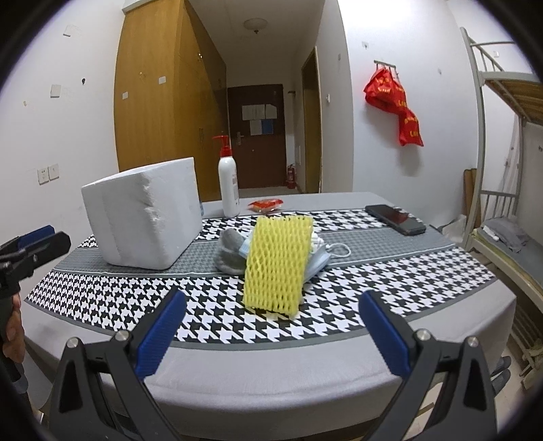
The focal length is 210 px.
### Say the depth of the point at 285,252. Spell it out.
twenty-three centimetres

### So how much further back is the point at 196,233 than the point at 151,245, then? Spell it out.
thirteen centimetres

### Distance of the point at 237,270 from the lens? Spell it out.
twenty-nine centimetres

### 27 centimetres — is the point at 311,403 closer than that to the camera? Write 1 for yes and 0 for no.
1

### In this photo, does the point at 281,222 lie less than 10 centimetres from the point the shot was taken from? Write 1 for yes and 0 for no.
0

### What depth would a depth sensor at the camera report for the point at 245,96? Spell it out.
three hundred twenty-nine centimetres

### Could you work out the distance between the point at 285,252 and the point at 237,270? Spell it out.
nine centimetres

